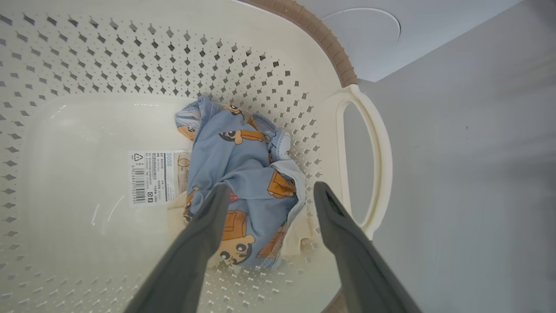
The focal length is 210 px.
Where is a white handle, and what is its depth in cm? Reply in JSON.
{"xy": [378, 152], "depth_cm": 13.8}
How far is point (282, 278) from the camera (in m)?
0.170
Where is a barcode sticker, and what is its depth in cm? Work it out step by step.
Pixel: (151, 175)
Edges: (158, 151), (158, 204)
Span in the image = 204 - 151 = 53 px
Actual span ≈ 5.5 cm
Distance from the camera = focal length × actual span / span in the image = 210 × 5.5 / 53 = 21.8 cm
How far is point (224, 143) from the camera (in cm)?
19.0
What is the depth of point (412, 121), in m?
0.395
